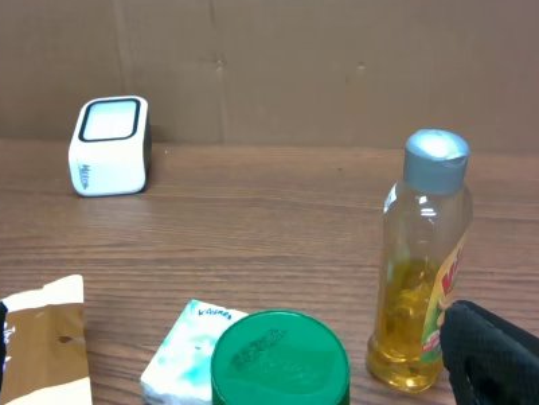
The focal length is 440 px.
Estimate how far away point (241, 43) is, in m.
0.59
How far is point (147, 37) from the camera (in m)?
0.61
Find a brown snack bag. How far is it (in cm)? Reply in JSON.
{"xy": [45, 378], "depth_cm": 22.5}
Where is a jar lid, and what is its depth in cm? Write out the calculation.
Location: (281, 358)
Opposite edges: (213, 357), (347, 357)
Apparent size = 347 − 213 = 134 px
Actual size ≈ 6.4 cm
Distance = focal length × actual size / apparent size = 440 × 6.4 / 134 = 21.0 cm
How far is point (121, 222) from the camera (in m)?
0.48
